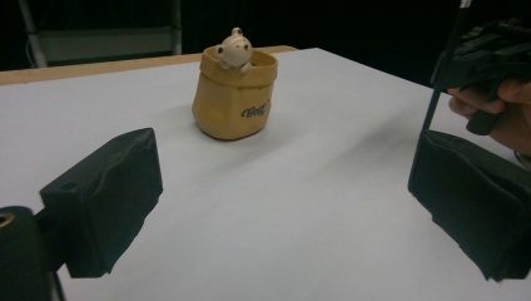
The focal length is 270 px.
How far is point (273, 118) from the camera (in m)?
0.344
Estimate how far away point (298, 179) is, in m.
0.250
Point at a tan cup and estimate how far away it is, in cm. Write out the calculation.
Position in the image: (231, 108)
Endpoints: (197, 87), (270, 100)
Apparent span = sqrt((270 - 197)^2 + (100 - 87)^2) = 74 px
True span ≈ 7.4 cm
Distance = focal length * true span / apparent span = 270 * 7.4 / 74 = 27.0 cm
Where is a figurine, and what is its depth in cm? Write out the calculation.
Position in the image: (234, 49)
Endpoints: (224, 41), (250, 67)
Apparent span = sqrt((250 - 224)^2 + (67 - 41)^2) = 37 px
True span ≈ 3.1 cm
Distance = focal length * true span / apparent span = 270 * 3.1 / 37 = 22.6 cm
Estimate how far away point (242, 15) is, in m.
2.581
